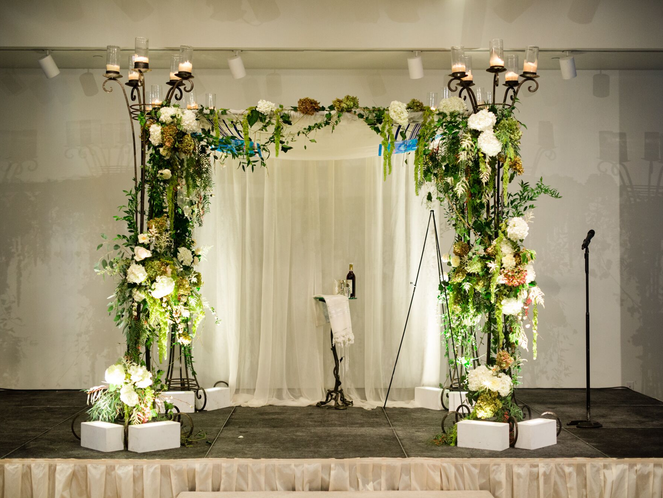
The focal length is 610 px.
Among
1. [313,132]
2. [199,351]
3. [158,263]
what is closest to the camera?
[158,263]

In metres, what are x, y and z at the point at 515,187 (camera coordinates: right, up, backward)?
(1.97, 0.66, -6.59)

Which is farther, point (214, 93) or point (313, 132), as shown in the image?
point (214, 93)

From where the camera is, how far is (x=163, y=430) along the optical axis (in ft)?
13.8

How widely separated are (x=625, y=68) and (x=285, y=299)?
4.36 m

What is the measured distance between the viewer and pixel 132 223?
4.35 m

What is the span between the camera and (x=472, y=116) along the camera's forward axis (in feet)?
13.7

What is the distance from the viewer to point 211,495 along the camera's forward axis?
3.52 metres

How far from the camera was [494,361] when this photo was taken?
4339mm

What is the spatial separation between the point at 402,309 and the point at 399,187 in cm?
118

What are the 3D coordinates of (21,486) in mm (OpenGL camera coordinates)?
(-1897, -1453, -3753)

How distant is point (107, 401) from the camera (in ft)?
14.3

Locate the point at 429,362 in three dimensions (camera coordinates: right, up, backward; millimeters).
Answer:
(936, -1086, -5892)

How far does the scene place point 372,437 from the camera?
15.1ft

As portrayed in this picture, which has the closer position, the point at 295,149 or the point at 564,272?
the point at 295,149

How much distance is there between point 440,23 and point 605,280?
126 inches

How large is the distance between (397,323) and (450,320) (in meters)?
1.17

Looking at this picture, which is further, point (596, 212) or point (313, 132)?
point (596, 212)

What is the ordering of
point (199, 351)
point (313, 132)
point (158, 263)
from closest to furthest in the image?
point (158, 263)
point (313, 132)
point (199, 351)

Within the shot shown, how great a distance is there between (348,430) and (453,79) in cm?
276

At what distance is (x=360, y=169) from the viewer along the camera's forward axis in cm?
625

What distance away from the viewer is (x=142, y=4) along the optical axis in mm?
5674

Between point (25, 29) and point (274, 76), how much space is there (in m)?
2.38
